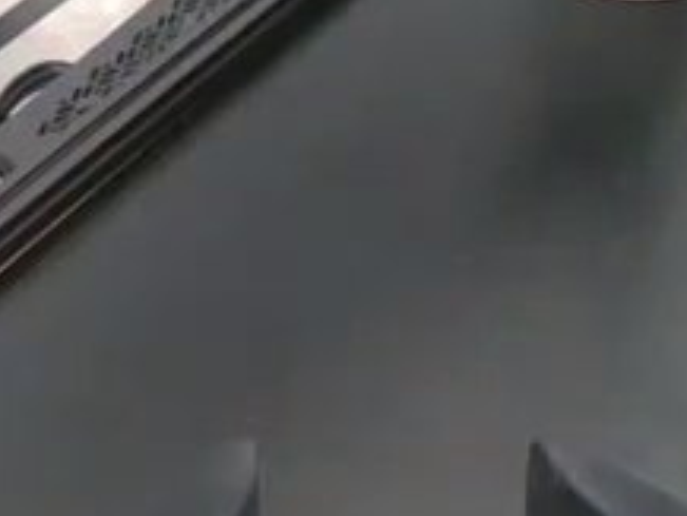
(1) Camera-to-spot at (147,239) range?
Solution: 16.9 in
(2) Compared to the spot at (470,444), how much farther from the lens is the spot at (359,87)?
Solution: 4.4 in
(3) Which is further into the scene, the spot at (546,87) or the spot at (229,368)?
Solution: the spot at (546,87)
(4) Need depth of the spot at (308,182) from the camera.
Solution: 17.3 in
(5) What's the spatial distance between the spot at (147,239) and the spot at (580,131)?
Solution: 7.4 in
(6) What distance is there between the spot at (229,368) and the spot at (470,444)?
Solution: 3.7 in
